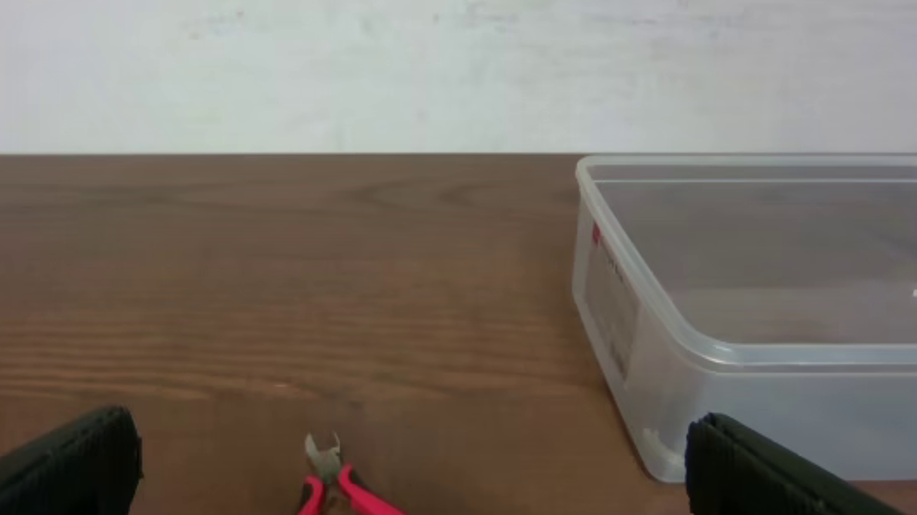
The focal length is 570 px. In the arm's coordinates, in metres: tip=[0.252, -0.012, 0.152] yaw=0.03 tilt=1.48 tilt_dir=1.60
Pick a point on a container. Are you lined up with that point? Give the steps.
Container: pixel (770, 266)
Where the gripper would land if lowered vertically: below the picture
Offset right in the picture ~ 0.257 m
Offset up in the picture ~ 0.271 m
Picture right, in the arm's axes = (cos(yaw), sin(yaw)) = (cos(0.03), sin(0.03)) = (1.000, 0.030)
Picture up, in the arm's axes = (-sin(yaw), cos(yaw)) = (-0.030, 1.000)
Move = offset right * picture right + offset up * picture up = 0.257 * (1.000, 0.030) + 0.271 * (-0.030, 1.000) = (0.249, 0.279) m
New position = tip + move = (0.252, -0.012) + (0.249, 0.279) = (0.501, 0.267) m
Length of the move = sqrt(0.249**2 + 0.279**2) = 0.374 m
Lined up (within 0.02 m)? 0.374 >= 0.02, so no
